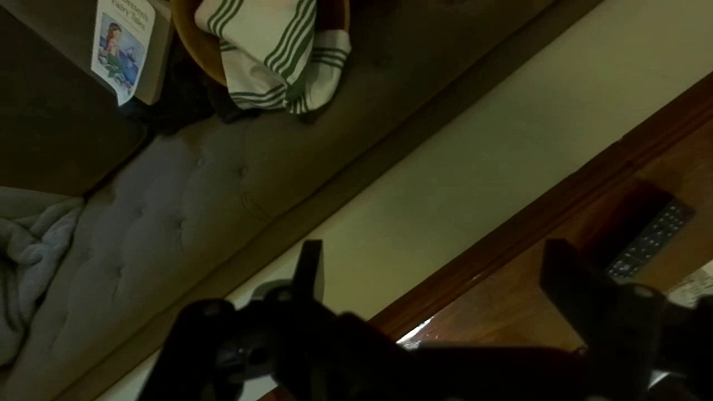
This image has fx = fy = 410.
[request] How far is point (70, 362) from where the picture was taken?
[reply] approx. 788 millimeters
[request] Depth of the remote near (651, 239) from the viewer?
[reply] approx. 458 millimeters
[request] Depth estimate for the counter near (513, 301), please.
[reply] approx. 466 millimeters
